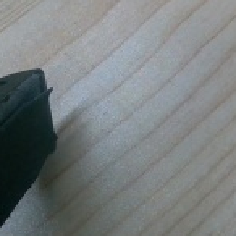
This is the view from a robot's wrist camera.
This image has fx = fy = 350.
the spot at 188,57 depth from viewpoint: 10.3 cm
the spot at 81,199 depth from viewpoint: 9.7 cm
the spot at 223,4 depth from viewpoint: 10.6 cm
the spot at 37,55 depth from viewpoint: 11.3 cm
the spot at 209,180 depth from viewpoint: 9.1 cm
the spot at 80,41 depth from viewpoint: 11.2 cm
